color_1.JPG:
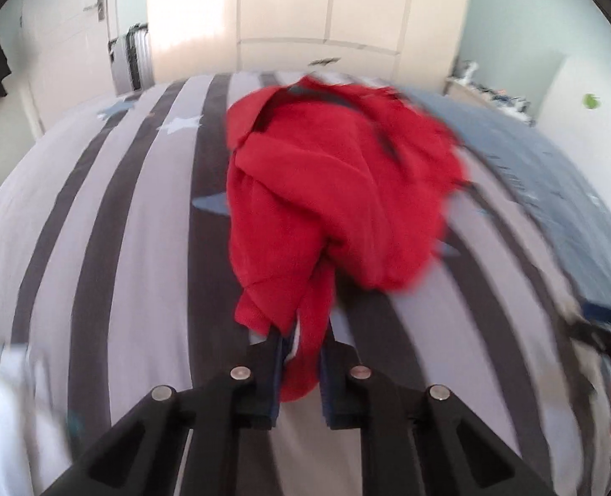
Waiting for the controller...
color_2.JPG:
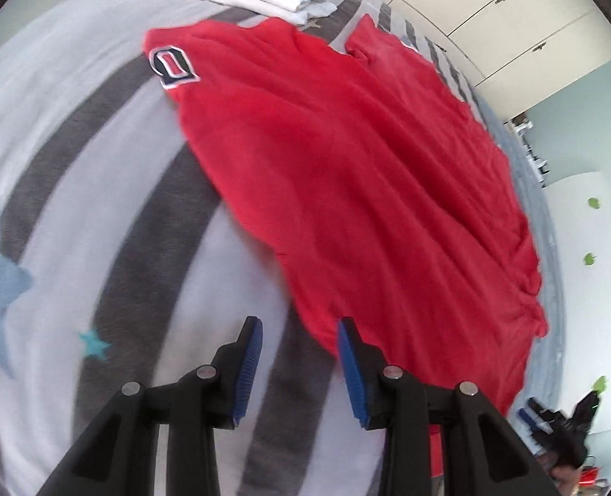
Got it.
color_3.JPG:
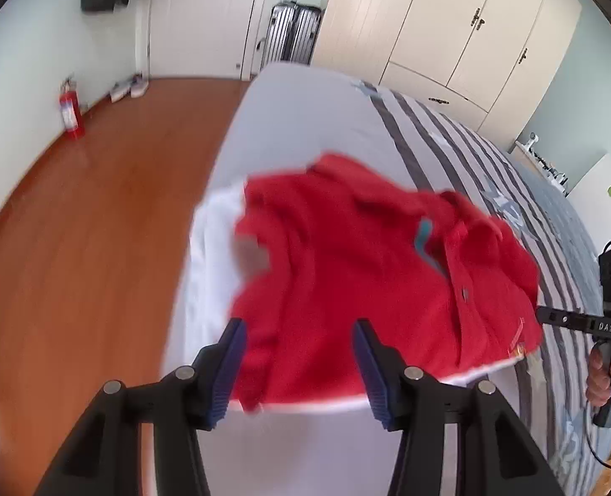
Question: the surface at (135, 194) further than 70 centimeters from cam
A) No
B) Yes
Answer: B

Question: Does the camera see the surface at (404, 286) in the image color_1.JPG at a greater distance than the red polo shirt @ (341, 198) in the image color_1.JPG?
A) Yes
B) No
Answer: A

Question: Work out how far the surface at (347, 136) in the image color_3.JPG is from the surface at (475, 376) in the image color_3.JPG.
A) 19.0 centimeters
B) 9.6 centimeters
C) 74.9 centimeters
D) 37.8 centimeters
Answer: D

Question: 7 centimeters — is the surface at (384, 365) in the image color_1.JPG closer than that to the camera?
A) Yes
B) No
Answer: B

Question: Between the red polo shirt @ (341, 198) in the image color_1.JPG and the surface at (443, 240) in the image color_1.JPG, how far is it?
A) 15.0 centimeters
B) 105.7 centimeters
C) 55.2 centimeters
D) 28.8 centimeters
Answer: A

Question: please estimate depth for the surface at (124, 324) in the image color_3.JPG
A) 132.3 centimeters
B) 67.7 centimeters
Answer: B

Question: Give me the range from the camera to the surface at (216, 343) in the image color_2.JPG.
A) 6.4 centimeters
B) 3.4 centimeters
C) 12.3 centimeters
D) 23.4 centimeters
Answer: C

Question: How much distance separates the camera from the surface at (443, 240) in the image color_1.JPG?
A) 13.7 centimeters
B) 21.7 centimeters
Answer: B

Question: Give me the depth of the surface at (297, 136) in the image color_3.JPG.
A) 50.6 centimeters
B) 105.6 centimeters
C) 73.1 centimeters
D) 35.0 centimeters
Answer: D

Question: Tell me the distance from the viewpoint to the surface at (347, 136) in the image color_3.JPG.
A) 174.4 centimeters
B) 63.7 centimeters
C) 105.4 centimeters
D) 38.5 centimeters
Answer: D

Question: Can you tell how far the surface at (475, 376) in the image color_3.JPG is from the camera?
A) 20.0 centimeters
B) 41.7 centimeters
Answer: A

